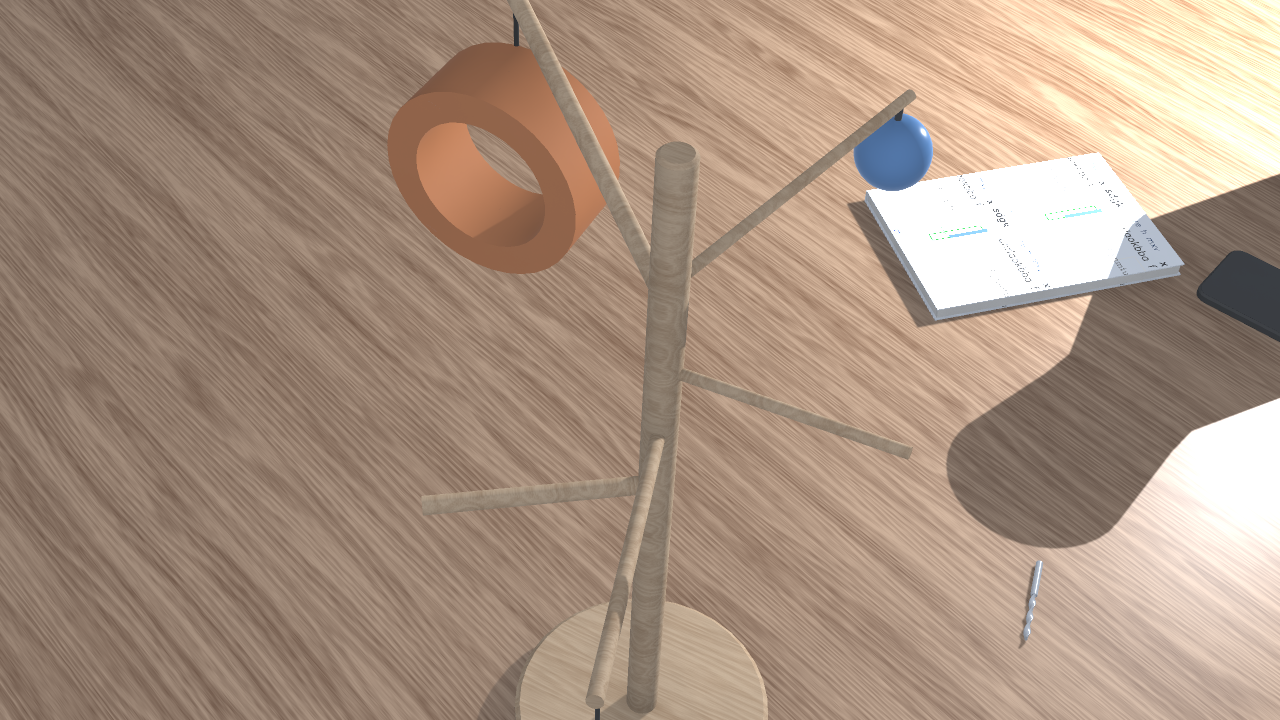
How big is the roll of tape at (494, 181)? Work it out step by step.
Real span ≈ 11.4 cm
Edges: (440, 69), (538, 270)
Span in pixels = √((538 - 440)² + (270 - 69)²) = 224 px
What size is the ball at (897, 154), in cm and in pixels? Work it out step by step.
Real span ≈ 3.8 cm
Edges: (866, 180), (927, 131)
Span in pixels = √((927 - 866)² + (180 - 131)²) = 78 px
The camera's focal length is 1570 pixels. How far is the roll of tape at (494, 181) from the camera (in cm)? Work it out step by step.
Depth = focal length · real span / span in pixels = 1570 · 11.4 / 224 = 79.9 cm
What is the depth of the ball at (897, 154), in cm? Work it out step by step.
Depth = focal length · real span / span in pixels = 1570 · 3.8 / 78 = 76.5 cm
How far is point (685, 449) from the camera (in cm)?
111.5
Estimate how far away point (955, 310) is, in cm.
121.6
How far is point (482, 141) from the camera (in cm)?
135.0
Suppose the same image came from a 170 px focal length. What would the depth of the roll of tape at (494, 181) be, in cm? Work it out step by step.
Depth = focal length · real span / span in pixels = 170 · 11.4 / 224 = 8.7 cm
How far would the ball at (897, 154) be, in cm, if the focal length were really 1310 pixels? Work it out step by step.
Depth = focal length · real span / span in pixels = 1310 · 3.8 / 78 = 63.8 cm
